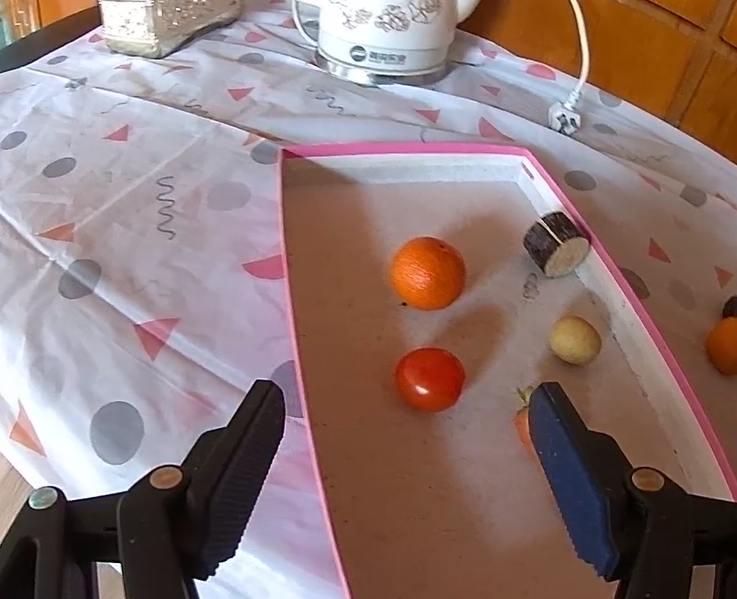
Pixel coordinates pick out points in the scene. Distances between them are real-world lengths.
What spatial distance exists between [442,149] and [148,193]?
20.9cm

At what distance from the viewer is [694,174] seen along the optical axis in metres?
0.393

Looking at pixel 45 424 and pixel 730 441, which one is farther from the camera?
pixel 730 441

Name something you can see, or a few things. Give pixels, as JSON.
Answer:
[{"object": "pink tray", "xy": [292, 344]}]

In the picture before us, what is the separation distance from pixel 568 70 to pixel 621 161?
0.176 m

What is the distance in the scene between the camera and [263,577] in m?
0.152

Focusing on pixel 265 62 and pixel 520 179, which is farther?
pixel 265 62

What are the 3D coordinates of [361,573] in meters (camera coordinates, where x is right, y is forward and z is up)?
(-0.005, 0.152, -0.107)

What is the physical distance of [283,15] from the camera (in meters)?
0.515

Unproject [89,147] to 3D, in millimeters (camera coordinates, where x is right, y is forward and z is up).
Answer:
(-239, 312, 122)

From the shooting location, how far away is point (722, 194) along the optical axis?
0.388m

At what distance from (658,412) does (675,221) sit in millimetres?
222

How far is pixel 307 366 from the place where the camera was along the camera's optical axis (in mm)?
209

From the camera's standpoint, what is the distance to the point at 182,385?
0.641 feet

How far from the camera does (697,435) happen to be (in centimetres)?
17.6

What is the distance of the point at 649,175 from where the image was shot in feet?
1.171

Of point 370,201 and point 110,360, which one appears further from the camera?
point 370,201

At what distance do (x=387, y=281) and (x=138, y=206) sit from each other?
0.176 m
